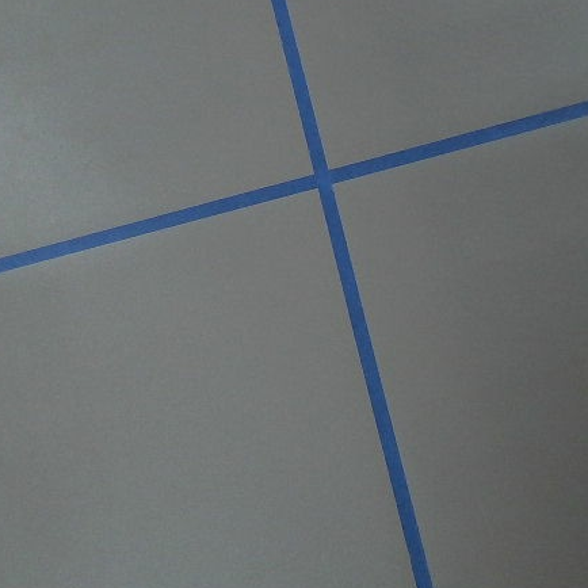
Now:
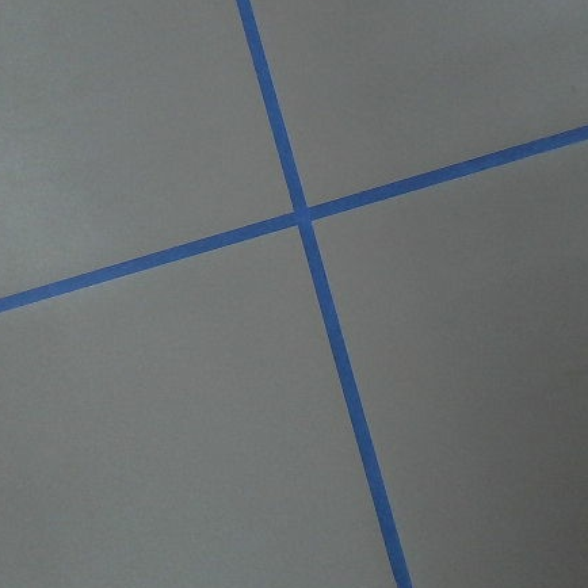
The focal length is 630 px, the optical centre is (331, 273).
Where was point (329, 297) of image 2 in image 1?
[349, 263]
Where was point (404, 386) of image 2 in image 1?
[423, 357]
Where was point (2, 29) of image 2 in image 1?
out of view
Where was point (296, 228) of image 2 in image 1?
[316, 191]
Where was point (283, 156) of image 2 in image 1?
[304, 116]
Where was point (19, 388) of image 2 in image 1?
[28, 348]
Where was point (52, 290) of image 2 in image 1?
[62, 249]
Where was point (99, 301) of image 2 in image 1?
[111, 261]
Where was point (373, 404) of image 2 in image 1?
[391, 374]
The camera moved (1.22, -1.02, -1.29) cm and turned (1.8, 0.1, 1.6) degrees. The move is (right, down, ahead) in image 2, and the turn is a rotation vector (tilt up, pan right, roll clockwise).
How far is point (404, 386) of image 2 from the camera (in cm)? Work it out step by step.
Same point in image 1: (423, 357)
Lens distortion: small
Corrected for the turn = (423, 357) rotated by (-1.8, -0.1, -1.6) degrees = (425, 375)
Shift in x = 425 − 404 = 21 px
Pixels from centre = 425 − 331 = 94 px
Depth = (focal length × move right − pixels from centre × move ahead) ÷ shift = (630 × 1.22 − 94 × (-1.29)) ÷ 21 = (768.6 − (-121.26)) ÷ 21 = 889.86 ÷ 21 = 42.4 cm
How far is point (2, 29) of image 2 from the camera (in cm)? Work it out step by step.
Same point in image 1: out of view, so can't triangulate
Depth ≈ 48.4 cm
